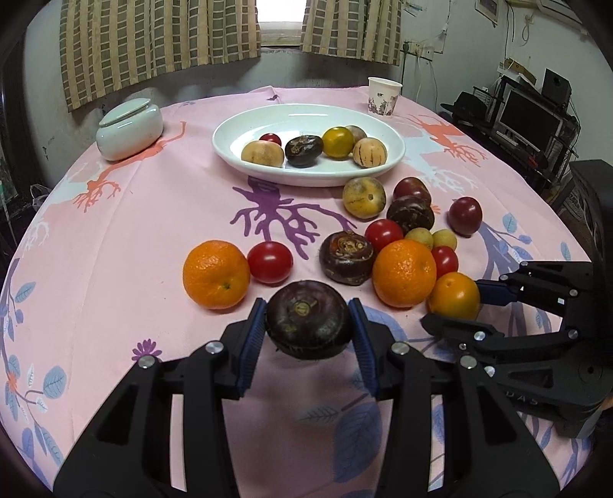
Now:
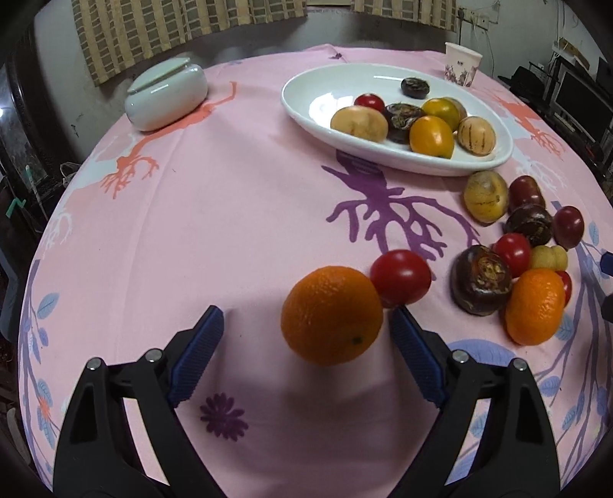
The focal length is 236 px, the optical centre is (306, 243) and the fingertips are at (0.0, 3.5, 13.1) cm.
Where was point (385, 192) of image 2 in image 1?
[277, 202]
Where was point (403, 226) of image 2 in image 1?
[283, 223]
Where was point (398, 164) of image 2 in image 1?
[289, 181]
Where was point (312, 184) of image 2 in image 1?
[224, 200]
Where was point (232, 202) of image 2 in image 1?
[169, 214]
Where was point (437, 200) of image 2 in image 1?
[320, 205]
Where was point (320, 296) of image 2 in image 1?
[199, 258]
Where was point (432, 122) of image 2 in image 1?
[327, 147]
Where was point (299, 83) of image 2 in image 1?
[228, 124]
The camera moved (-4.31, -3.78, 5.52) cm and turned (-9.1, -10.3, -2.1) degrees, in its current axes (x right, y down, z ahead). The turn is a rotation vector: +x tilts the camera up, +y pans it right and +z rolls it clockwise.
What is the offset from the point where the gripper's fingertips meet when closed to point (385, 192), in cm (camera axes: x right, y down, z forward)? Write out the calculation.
Same point in image 1: (277, 202)
Lens distortion: too large to triangulate
Depth by eye ≈ 15.9 cm
Right of the camera ≈ 5.6 cm
Down from the camera ≈ -3.6 cm
Offset = (right, down, depth) − fingertips = (5.6, -3.6, 15.9) − (0.0, 3.5, 13.1) = (5.6, -7.1, 2.8) cm
Between the fingers? no
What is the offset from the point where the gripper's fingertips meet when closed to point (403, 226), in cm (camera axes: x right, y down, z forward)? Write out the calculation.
Same point in image 1: (283, 223)
Lens distortion: too large to triangulate
Depth by eye ≈ 14.0 cm
Right of the camera ≈ 6.1 cm
Down from the camera ≈ -1.0 cm
Offset = (right, down, depth) − fingertips = (6.1, -1.0, 14.0) − (0.0, 3.5, 13.1) = (6.1, -4.5, 0.9) cm
Between the fingers? no
